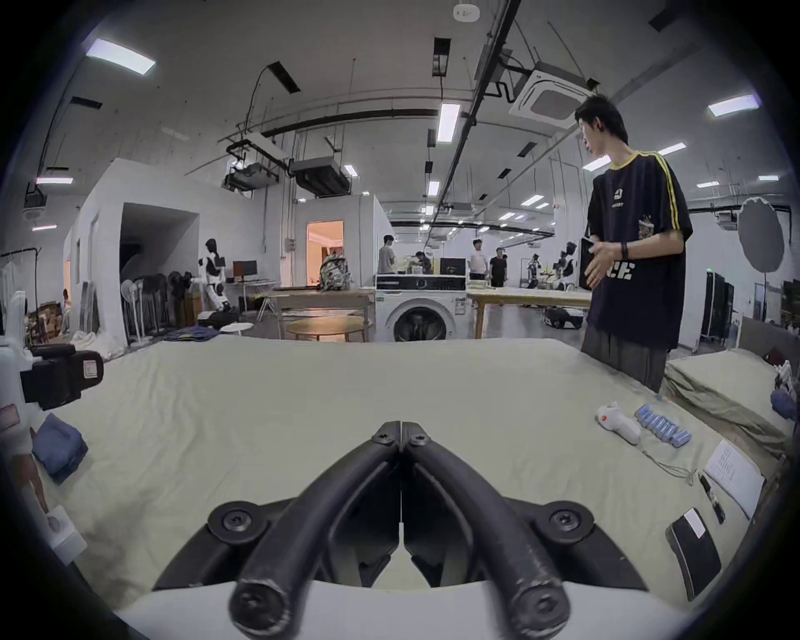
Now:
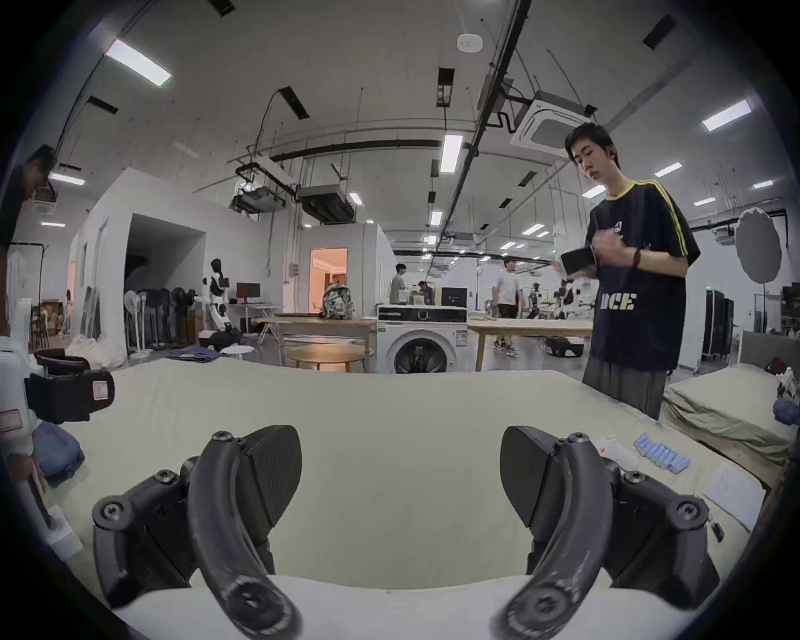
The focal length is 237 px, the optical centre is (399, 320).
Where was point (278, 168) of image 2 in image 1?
[270, 144]
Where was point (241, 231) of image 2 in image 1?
[234, 210]
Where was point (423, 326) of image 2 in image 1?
[421, 294]
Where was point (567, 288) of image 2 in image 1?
[566, 260]
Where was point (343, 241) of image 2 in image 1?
[339, 213]
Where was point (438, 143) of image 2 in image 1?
[434, 112]
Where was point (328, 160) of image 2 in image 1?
[321, 132]
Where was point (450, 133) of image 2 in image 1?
[446, 102]
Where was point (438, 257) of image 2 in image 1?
[436, 228]
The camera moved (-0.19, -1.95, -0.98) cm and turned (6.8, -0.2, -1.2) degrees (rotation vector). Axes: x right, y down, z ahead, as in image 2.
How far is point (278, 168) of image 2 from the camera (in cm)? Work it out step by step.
Match in image 1: (270, 144)
Lens distortion: too large to triangulate
Depth by eye: about 351.9 cm
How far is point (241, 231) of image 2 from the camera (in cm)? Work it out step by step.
Match in image 1: (234, 210)
Lens distortion: too large to triangulate
Depth by eye: about 481.9 cm
